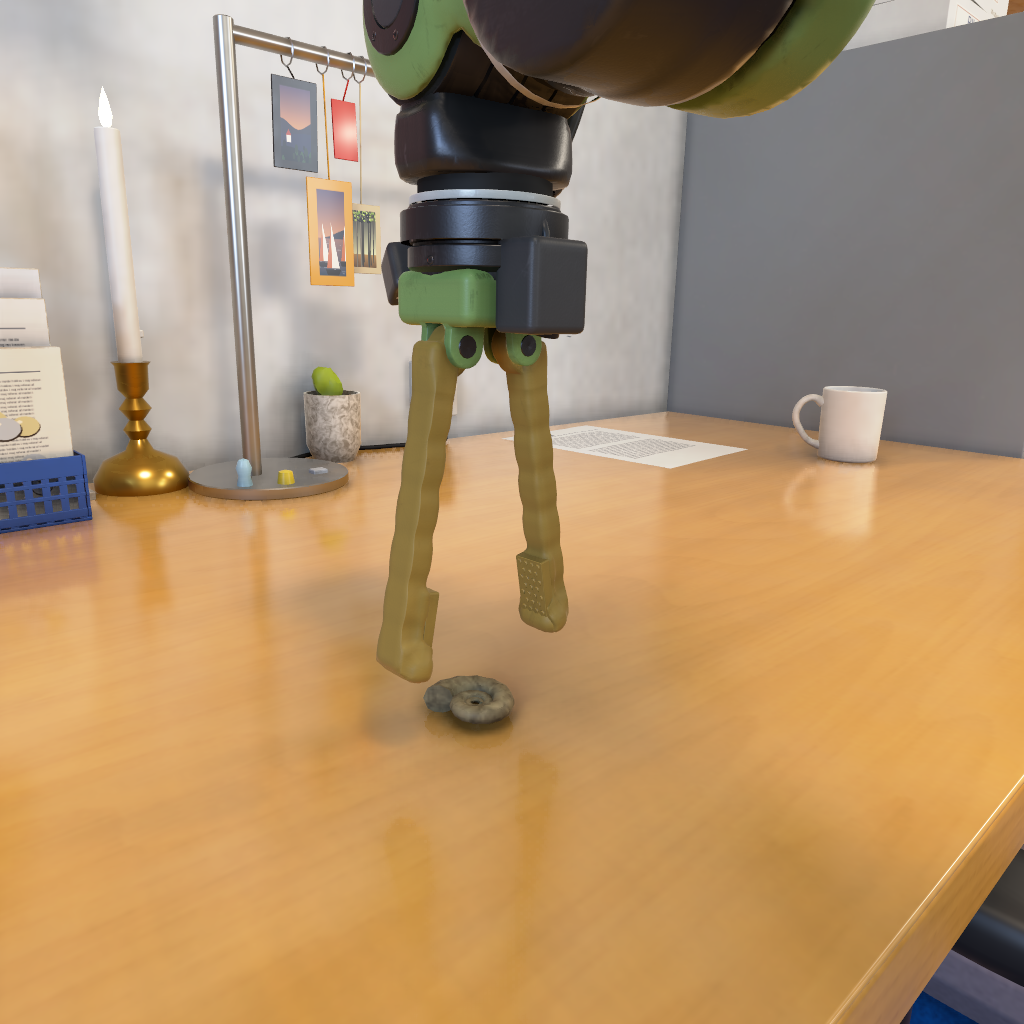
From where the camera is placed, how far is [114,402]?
0.87m

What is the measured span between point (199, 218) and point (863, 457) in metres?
0.88

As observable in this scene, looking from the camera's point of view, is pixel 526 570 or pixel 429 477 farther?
pixel 526 570

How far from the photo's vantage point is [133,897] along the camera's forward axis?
0.27m

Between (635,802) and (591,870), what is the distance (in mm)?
46

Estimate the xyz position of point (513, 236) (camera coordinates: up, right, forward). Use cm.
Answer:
(10.4, 0.1, 29.8)

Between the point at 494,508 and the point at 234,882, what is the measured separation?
1.747ft

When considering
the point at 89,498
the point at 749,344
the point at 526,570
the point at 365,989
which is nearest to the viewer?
the point at 365,989

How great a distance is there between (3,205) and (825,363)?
1154 millimetres

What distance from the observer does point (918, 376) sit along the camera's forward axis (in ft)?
3.96

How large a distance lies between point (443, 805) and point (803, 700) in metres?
0.20

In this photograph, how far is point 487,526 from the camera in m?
0.72

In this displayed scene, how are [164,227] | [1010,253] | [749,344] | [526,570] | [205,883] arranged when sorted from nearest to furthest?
[205,883] < [526,570] < [164,227] < [1010,253] < [749,344]

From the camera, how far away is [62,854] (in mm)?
287

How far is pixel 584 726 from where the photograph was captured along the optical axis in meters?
0.38

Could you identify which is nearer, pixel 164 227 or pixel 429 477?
pixel 429 477

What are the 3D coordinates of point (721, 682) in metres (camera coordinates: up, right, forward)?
(-0.093, 0.114, 0.429)

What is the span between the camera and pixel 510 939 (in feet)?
0.83

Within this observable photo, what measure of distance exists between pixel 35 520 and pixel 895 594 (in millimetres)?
702

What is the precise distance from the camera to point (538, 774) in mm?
341

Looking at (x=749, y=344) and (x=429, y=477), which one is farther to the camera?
(x=749, y=344)

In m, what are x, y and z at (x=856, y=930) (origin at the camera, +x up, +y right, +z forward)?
(-0.138, 0.113, 0.259)

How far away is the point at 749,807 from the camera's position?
322mm
